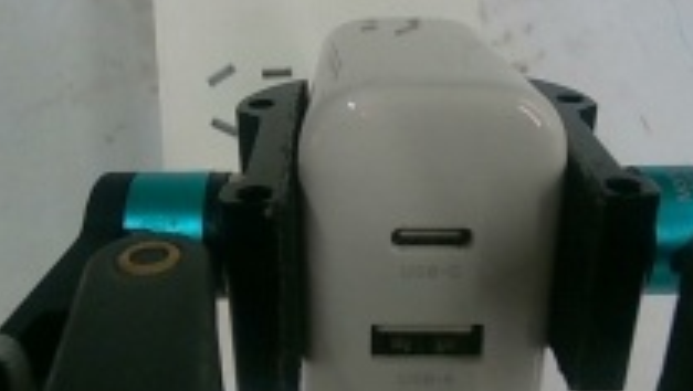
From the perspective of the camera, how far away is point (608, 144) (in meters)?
0.224

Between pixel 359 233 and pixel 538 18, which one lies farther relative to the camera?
pixel 538 18

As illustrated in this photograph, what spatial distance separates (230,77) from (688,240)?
13.2 cm

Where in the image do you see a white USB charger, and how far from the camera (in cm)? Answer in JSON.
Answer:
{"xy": [419, 266], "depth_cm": 9.1}

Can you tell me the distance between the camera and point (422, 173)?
0.087 m

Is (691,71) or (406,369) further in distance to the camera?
(691,71)

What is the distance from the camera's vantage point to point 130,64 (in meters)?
0.212

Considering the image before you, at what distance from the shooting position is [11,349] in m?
0.071

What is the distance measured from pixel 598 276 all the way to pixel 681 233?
0.011 m

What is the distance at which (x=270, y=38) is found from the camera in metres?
0.187

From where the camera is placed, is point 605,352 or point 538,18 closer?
point 605,352

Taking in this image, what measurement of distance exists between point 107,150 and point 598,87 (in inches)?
5.95

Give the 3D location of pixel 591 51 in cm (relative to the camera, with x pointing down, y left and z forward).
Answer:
(-4.6, -7.8, 22.7)

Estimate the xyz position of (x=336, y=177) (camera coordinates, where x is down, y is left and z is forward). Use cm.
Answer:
(-0.2, 0.1, 8.8)

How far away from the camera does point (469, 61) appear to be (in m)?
0.095

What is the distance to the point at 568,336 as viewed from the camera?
0.092m

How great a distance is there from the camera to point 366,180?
0.288 feet

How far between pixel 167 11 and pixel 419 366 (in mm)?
126
